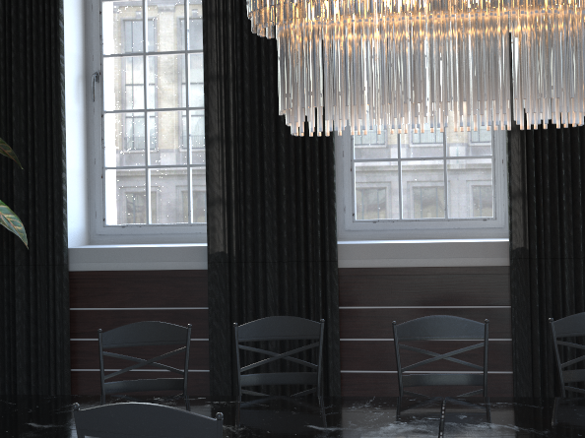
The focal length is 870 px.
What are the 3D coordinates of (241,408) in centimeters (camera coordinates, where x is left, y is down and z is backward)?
(18, 70, -327)

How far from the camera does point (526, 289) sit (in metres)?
4.51

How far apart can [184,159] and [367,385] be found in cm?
174

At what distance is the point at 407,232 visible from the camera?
16.5ft

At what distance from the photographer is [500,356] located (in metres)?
4.61

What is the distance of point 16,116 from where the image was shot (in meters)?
5.06

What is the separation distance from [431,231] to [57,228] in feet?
6.97

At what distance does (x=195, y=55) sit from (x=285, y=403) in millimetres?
2644

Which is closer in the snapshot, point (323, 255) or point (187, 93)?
point (323, 255)

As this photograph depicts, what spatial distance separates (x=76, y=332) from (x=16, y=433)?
209 centimetres

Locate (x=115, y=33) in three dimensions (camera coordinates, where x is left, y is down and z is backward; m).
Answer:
(1.08, -1.14, -5.40)

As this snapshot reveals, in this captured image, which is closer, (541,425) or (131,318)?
(541,425)

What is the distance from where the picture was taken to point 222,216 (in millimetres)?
4860

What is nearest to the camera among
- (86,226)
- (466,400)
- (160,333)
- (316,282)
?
(466,400)

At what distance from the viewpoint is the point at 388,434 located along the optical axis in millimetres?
2838

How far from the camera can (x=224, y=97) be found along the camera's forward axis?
4.81 m

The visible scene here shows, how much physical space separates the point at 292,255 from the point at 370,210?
24.0 inches

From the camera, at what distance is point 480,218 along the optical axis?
16.2ft

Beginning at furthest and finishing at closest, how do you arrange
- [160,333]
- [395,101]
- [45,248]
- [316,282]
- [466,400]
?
1. [45,248]
2. [316,282]
3. [160,333]
4. [466,400]
5. [395,101]

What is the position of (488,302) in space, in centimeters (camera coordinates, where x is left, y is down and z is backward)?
(-105, 45, -461)

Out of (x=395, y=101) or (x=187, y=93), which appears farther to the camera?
(x=187, y=93)

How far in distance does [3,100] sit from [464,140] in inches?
104

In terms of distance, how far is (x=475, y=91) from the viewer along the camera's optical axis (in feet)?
8.89
